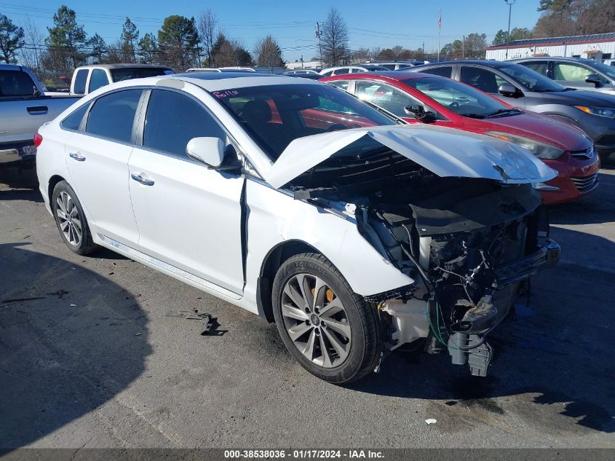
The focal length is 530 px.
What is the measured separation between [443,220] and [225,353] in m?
1.77

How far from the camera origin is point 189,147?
11.6 feet

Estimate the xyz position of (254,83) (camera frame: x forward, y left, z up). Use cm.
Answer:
(430, 43, 119)

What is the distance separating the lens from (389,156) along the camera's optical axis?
11.9 feet

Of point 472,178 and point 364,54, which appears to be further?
point 364,54

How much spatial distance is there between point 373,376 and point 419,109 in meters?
3.98

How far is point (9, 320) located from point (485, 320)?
3618mm

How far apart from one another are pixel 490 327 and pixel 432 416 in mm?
609

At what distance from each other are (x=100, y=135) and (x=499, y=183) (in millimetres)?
3486

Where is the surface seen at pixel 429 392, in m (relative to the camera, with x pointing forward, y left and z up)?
(3.21, -0.74, -0.98)

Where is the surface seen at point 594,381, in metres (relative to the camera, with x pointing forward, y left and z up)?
(3.23, -1.75, -0.92)

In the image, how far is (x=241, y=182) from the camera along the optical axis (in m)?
3.51

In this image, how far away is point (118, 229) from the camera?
464cm

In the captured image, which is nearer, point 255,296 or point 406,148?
point 406,148

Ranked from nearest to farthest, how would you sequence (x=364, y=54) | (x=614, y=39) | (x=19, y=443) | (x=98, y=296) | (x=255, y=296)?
(x=19, y=443) < (x=255, y=296) < (x=98, y=296) < (x=614, y=39) < (x=364, y=54)

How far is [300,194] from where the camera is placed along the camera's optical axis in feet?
10.3

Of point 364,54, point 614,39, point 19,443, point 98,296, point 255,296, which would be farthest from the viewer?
point 364,54

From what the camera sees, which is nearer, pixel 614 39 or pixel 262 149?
pixel 262 149

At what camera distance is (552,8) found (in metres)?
78.8

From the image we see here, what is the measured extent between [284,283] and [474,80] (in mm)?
6978

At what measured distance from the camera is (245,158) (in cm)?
355

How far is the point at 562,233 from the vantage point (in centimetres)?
595

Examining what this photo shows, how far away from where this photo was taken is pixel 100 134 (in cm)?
483
